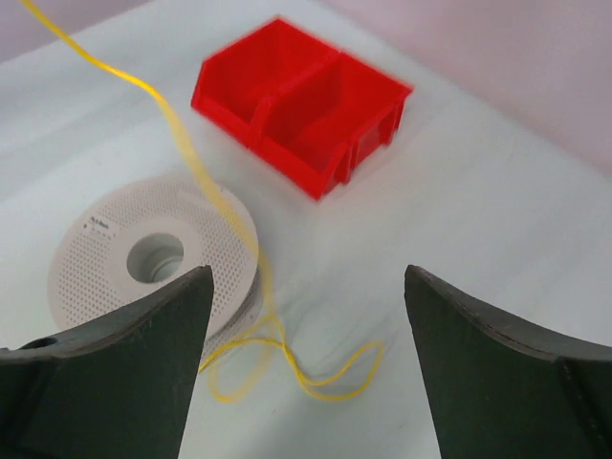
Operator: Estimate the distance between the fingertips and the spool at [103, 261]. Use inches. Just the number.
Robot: 11.3
